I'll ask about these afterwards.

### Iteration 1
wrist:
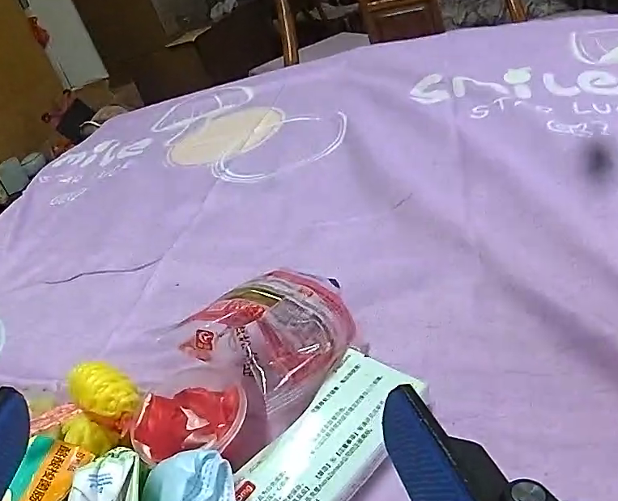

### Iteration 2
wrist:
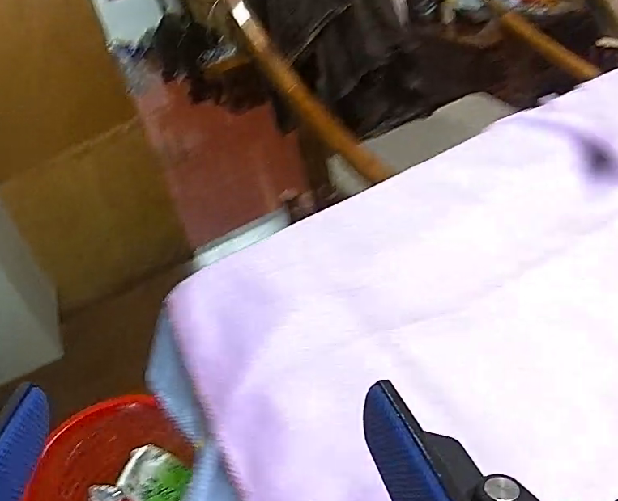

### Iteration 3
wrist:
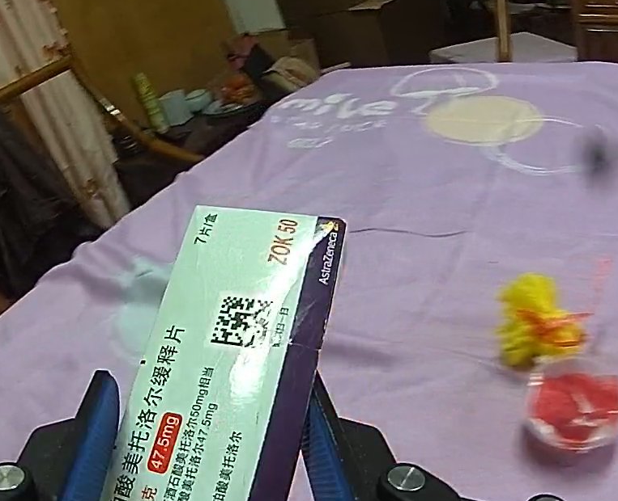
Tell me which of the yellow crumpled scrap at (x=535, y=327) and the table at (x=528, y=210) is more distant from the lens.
The table lies farther out.
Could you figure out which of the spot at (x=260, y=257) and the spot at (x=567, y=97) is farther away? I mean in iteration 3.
Probably the spot at (x=567, y=97).
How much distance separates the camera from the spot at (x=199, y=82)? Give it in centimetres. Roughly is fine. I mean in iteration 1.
Maybe 233 cm.
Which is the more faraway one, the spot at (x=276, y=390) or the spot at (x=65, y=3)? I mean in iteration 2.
It would be the spot at (x=65, y=3).
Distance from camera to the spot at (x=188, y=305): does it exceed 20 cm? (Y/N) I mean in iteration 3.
N
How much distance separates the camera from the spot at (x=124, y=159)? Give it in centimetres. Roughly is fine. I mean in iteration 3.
About 199 cm from the camera.
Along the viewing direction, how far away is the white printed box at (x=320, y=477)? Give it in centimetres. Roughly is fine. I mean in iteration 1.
It's 19 cm away.
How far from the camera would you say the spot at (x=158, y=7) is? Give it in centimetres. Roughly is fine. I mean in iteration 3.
It's 212 cm away.
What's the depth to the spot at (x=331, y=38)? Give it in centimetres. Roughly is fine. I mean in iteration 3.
It's about 237 cm away.
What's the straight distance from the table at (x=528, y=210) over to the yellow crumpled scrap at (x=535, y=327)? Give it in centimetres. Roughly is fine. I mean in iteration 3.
roughly 19 cm
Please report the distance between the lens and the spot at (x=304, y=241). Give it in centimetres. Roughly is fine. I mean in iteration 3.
It's 12 cm away.
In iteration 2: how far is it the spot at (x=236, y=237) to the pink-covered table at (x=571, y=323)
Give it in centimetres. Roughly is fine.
About 159 cm, straight-line.
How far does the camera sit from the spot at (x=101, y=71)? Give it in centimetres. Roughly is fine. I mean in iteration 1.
Close to 240 cm.
